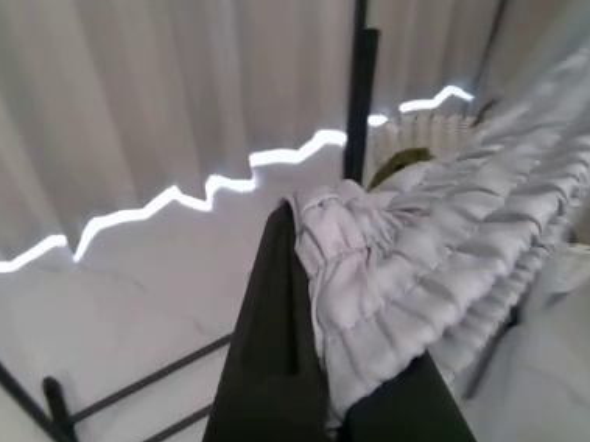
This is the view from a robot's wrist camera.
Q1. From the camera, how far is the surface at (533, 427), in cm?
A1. The surface at (533, 427) sits about 112 cm away.

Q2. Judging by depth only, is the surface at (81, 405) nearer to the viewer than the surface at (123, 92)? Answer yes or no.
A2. Yes

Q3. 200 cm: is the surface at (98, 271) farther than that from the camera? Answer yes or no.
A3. No

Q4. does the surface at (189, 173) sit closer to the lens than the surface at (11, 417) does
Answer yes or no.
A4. No

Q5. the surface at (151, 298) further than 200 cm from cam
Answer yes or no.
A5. No

